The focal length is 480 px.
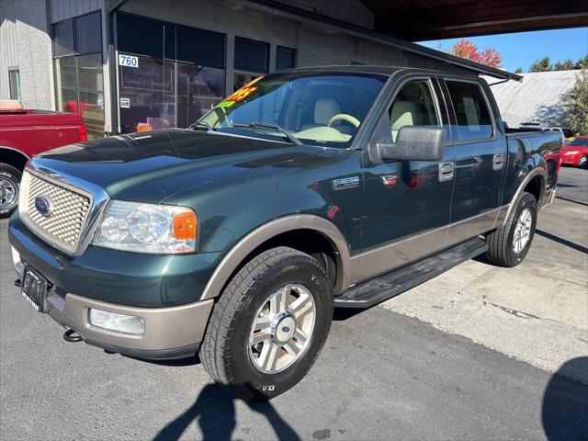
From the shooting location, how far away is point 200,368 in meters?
3.12

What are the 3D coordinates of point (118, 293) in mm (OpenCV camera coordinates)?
(-830, 345, 2248)

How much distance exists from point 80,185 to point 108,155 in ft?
1.42

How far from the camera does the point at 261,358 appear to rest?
2742mm

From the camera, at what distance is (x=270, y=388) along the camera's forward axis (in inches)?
108

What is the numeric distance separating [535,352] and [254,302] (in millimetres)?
2308

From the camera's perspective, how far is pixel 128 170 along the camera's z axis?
2568 mm

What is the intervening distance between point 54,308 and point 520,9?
16875 mm

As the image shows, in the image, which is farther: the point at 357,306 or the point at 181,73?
the point at 181,73

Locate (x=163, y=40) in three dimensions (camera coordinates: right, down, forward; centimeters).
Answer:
(-322, -442, 1173)

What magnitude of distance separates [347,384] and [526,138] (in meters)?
3.59

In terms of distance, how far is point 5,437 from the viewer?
242 centimetres

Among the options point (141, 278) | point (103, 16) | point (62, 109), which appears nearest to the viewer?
point (141, 278)

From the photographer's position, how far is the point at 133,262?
7.37 feet

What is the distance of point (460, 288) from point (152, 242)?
3.44 meters

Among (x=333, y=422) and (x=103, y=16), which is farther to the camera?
(x=103, y=16)

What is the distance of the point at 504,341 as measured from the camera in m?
3.69

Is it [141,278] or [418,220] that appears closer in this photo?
[141,278]

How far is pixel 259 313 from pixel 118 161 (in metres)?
1.19

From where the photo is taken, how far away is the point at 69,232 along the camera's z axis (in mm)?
2572

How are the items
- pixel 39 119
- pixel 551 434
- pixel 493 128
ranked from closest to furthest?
pixel 551 434 → pixel 493 128 → pixel 39 119

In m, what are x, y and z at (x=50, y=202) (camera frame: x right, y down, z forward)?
(-1.41, -0.10, 2.76)

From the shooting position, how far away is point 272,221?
258 centimetres
